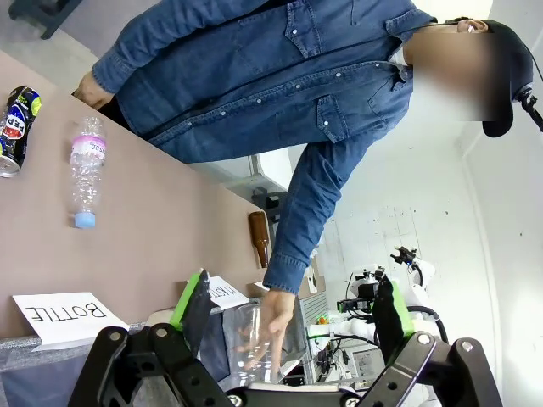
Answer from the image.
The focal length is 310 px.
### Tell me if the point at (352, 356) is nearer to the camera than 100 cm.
No.

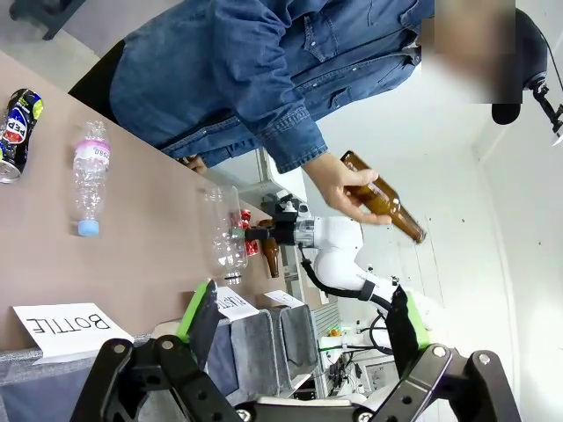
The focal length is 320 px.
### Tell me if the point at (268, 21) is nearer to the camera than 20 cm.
No.

